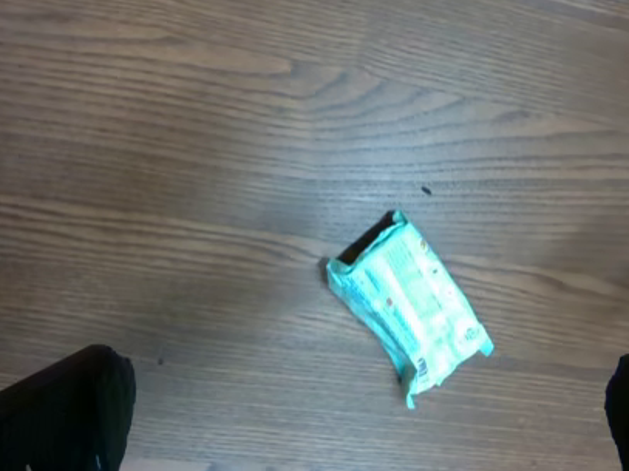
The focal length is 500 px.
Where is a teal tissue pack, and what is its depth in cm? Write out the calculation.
Pixel: (390, 280)
Opposite edges: (371, 329), (451, 277)
Apparent size = √((451 − 371)² + (329 − 277)²) = 95 px
Physical size ≈ 6.6 cm
Distance = focal length × physical size ÷ apparent size = 500 × 6.6 ÷ 95 = 34.7 cm
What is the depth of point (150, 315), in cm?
33.5
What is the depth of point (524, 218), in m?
0.39
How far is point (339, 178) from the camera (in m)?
0.36
